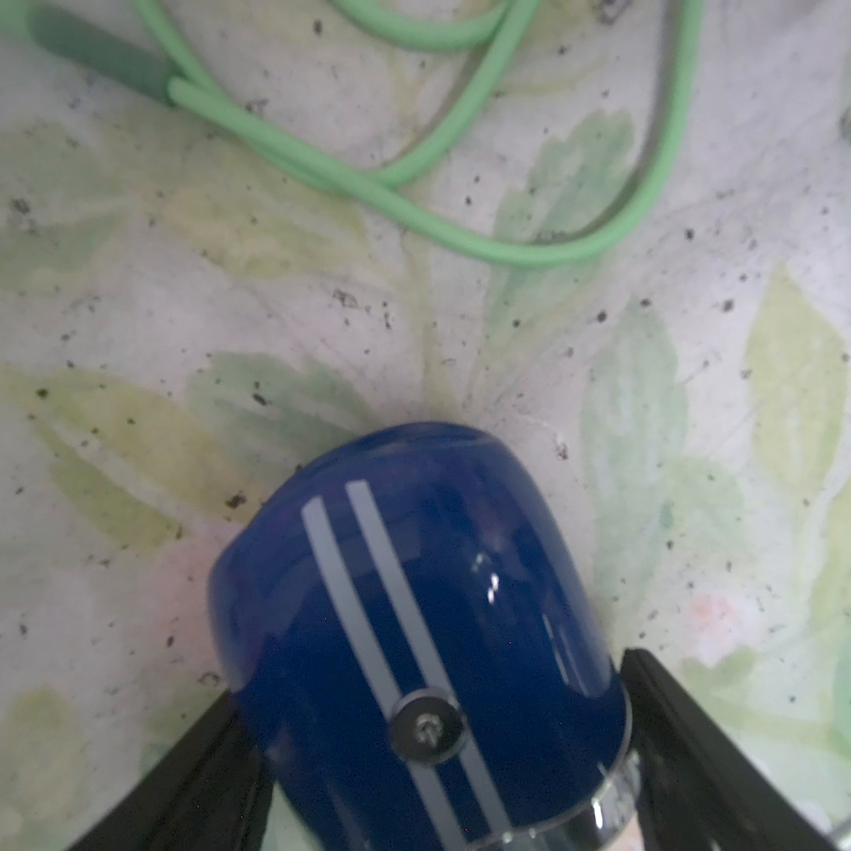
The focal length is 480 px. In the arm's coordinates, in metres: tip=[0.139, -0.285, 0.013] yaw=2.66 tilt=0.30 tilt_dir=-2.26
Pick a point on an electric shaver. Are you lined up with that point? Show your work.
Electric shaver: at (418, 634)
Where the gripper would land: (458, 682)
Error right in the image ≈ -0.007 m
Error up in the image ≈ 0.027 m
Image right, in the arm's axes = (cos(yaw), sin(yaw)) = (cos(2.66), sin(2.66)) = (-0.886, 0.463)
Image up, in the arm's axes = (-sin(yaw), cos(yaw)) = (-0.463, -0.886)
Move = error right × image right + error up × image up = -0.007 × (-0.886, 0.463) + 0.027 × (-0.463, -0.886) = (-0.006, -0.027) m
New position = tip + move = (0.139, -0.285) + (-0.006, -0.027) = (0.133, -0.312) m
Length of the move = √((-0.006)² + (-0.027)²) = 0.028 m
Lined up (within 0.02 m)? 0.028 ≥ 0.02, so no
